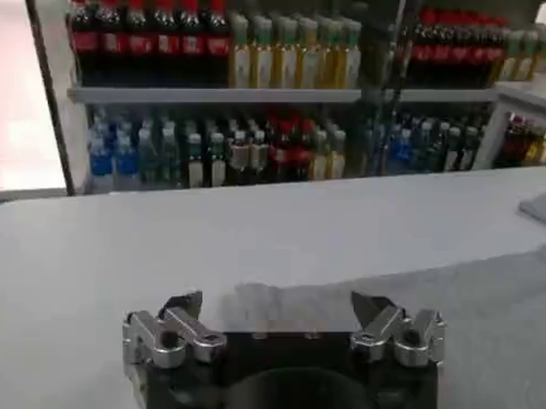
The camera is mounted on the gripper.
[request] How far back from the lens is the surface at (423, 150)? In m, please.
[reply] 1.42
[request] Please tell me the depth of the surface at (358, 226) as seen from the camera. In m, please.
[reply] 0.37
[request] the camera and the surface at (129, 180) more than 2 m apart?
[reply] nope
